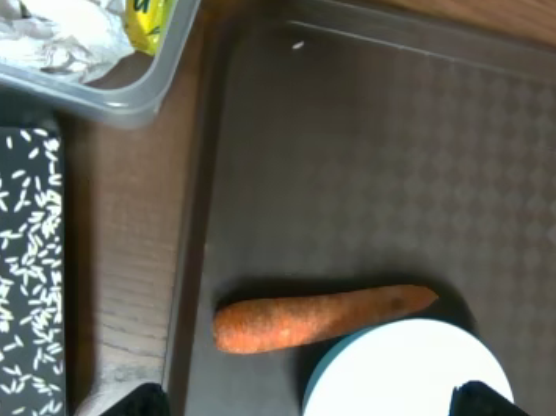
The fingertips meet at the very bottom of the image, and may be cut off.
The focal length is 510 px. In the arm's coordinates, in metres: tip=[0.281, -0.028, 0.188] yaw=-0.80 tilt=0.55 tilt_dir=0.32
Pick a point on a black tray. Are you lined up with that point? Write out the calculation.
Black tray: at (462, 160)
Going straight down, the gripper lands at: (217, 299)
Gap right in the picture ≈ 0.152 m
Gap up in the picture ≈ 0.086 m
Picture right, in the arm's axes = (cos(yaw), sin(yaw)) = (cos(-0.80), sin(-0.80)) = (0.697, -0.717)
Picture up, in the arm's axes = (-sin(yaw), cos(yaw)) = (0.717, 0.697)
Move = gap right × picture right + gap up × picture up = 0.152 × (0.697, -0.717) + 0.086 × (0.717, 0.697) = (0.168, -0.049) m
New position = tip + move = (0.281, -0.028) + (0.168, -0.049) = (0.449, -0.077) m
Distance to move = √(0.168² + (-0.049)²) = 0.175 m
Lined up (within 0.02 m)? 0.175 ≥ 0.02, so no
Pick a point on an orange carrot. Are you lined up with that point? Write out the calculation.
Orange carrot: at (263, 324)
Going straight down, the gripper lands at: (217, 299)
Gap right in the picture ≈ 0.022 m
Gap up in the picture ≈ -0.010 m
Picture right, in the arm's axes = (cos(yaw), sin(yaw)) = (cos(-0.80), sin(-0.80)) = (0.697, -0.717)
Picture up, in the arm's axes = (-sin(yaw), cos(yaw)) = (0.717, 0.697)
Move = gap right × picture right + gap up × picture up = 0.022 × (0.697, -0.717) + (-0.010) × (0.717, 0.697) = (0.008, -0.023) m
New position = tip + move = (0.281, -0.028) + (0.008, -0.023) = (0.289, -0.051) m
Distance to move = √(0.008² + (-0.023)²) = 0.024 m
Lined up (within 0.02 m)? 0.024 ≥ 0.02, so no
